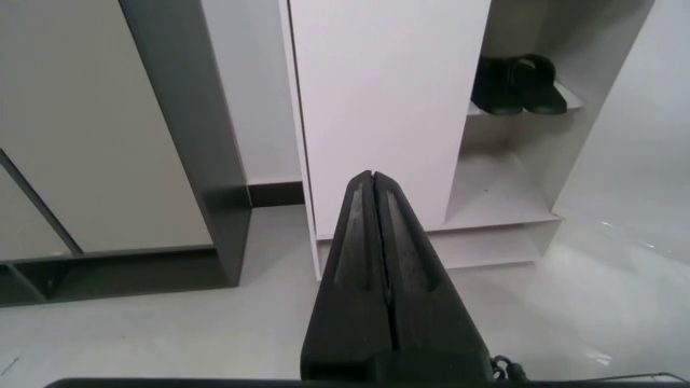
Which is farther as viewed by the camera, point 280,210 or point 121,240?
point 280,210

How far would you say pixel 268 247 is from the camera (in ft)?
2.886

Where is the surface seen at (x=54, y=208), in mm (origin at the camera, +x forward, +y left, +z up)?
(606, 503, -14)

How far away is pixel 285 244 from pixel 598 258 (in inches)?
29.73

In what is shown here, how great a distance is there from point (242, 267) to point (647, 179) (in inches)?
32.41

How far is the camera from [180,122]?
0.557 m

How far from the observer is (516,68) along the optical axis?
678 mm

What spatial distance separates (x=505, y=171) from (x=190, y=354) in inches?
31.40

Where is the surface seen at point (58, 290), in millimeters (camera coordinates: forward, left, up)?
(772, 631, -199)

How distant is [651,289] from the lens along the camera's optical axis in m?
0.784

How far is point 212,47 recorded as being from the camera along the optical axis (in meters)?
0.735

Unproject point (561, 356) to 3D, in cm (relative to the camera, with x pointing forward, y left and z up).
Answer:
(68.5, -42.2, -30.5)

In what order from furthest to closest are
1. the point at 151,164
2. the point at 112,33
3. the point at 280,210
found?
the point at 280,210, the point at 151,164, the point at 112,33

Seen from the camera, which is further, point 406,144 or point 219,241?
point 219,241

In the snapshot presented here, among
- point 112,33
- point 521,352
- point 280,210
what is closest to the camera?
point 112,33

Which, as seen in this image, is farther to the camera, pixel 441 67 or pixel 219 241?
pixel 219 241

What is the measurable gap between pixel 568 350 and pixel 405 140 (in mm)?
534

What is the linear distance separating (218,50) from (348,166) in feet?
1.306

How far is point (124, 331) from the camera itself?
72.9 cm

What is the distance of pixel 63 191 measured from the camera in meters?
0.585

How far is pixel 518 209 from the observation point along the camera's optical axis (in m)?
0.749

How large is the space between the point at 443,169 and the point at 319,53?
292mm

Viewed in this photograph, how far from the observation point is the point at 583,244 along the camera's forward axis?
0.845 meters
